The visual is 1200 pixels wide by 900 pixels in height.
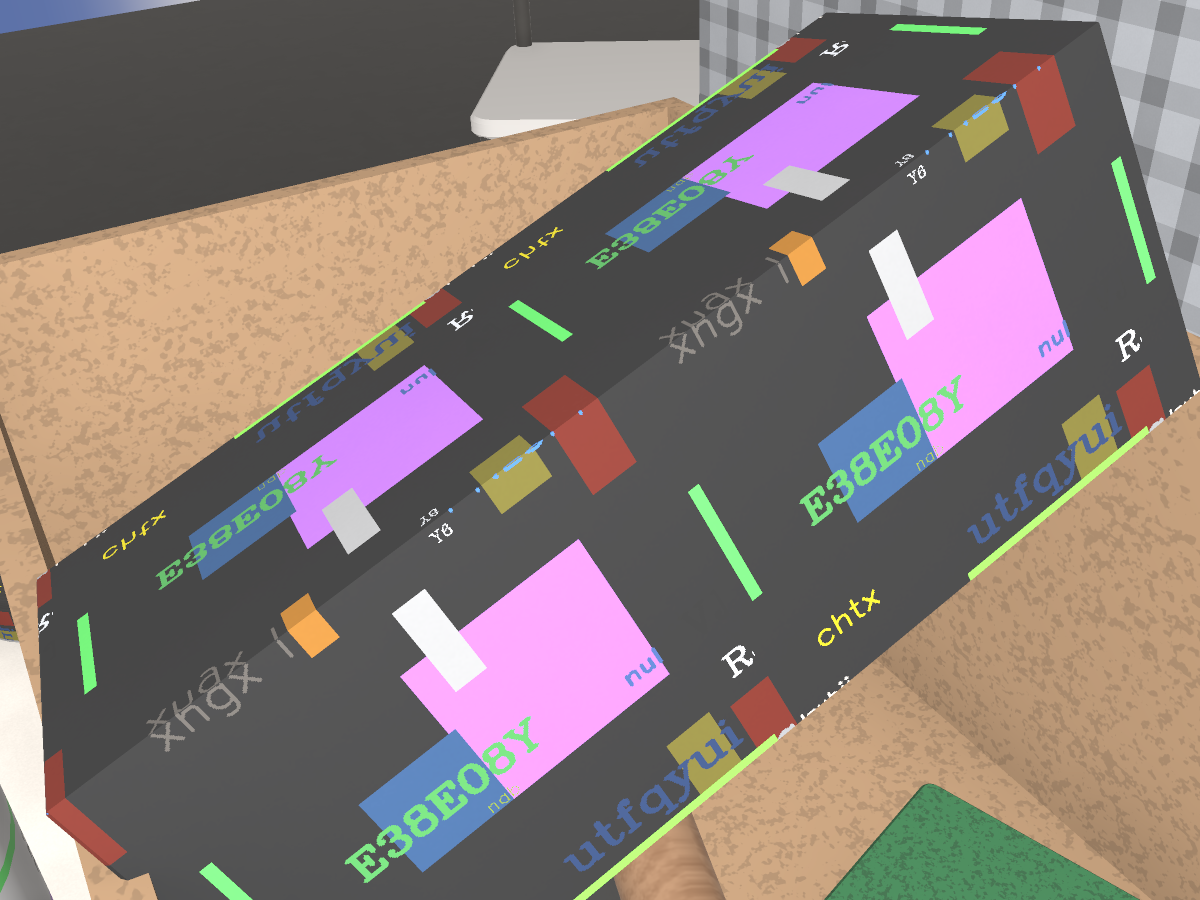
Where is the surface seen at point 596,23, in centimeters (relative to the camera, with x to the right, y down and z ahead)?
(-1.1, -138.4, 397.3)

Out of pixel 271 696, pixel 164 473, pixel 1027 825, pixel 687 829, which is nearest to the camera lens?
pixel 271 696

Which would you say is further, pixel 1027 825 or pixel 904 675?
pixel 904 675

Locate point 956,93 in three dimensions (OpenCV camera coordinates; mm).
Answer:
(58, -58, 201)

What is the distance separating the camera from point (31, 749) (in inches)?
16.78

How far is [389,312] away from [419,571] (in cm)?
26.3

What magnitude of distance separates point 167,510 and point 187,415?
0.191 metres

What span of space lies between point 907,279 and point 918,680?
25.7cm

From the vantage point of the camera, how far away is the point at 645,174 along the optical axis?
0.786 feet

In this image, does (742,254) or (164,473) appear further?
(164,473)

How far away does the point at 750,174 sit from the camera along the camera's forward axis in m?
0.215

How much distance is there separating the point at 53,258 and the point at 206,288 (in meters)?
0.046

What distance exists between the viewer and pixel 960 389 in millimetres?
209

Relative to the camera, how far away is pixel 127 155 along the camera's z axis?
310.8 centimetres

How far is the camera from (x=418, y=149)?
305.7cm

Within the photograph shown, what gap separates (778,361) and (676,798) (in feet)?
0.258

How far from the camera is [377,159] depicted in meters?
3.010

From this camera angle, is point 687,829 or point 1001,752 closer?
point 687,829

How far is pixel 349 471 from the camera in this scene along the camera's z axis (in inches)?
7.94

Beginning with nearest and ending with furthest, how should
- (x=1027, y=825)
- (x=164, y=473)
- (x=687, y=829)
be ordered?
1. (x=687, y=829)
2. (x=1027, y=825)
3. (x=164, y=473)

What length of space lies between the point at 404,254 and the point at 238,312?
0.059 m

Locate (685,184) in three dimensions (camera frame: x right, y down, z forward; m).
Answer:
(0.016, -0.049, 0.226)

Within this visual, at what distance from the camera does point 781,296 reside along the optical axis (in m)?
0.188
